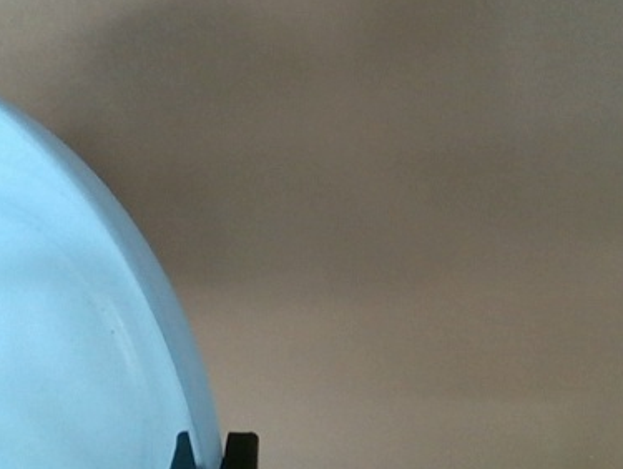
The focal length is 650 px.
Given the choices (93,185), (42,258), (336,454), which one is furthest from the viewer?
(336,454)

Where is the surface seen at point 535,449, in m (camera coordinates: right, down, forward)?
(0.178, 0.172, 0.528)

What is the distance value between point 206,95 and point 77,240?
0.932 feet

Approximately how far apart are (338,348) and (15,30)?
1.129ft

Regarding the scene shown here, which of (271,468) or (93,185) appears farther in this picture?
(271,468)

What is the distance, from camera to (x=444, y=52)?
1.288 ft

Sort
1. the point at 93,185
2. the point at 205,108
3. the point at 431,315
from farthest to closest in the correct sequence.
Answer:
the point at 431,315 > the point at 205,108 > the point at 93,185

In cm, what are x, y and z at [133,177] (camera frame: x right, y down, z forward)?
(-13.7, -4.4, 48.7)

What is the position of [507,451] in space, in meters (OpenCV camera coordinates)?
(0.159, 0.177, 0.536)

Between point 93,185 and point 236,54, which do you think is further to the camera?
point 236,54

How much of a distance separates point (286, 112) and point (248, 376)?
0.247 metres

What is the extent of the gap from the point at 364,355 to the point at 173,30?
0.286m

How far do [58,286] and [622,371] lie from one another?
42.1cm

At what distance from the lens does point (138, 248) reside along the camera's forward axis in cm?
14.3

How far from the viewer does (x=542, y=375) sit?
49.1 centimetres

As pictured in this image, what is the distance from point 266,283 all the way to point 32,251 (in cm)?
33.0

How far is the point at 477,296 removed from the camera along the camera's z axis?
47.1 centimetres

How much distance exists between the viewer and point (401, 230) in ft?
1.504

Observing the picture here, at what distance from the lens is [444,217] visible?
0.446m

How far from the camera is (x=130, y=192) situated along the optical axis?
19.44 inches

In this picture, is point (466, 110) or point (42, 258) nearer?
point (42, 258)

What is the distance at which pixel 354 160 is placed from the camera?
44.0 cm

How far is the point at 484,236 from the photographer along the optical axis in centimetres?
44.6
